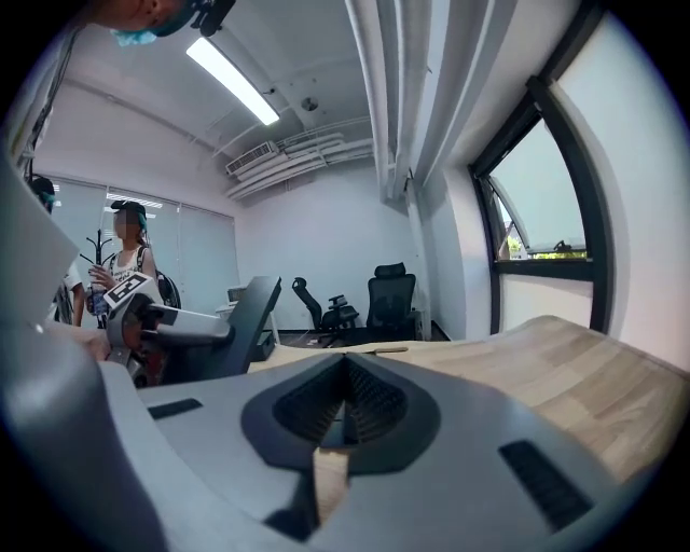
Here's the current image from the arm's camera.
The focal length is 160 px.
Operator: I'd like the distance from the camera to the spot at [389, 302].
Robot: 1.512 metres.
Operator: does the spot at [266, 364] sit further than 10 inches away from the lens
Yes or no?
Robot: Yes.
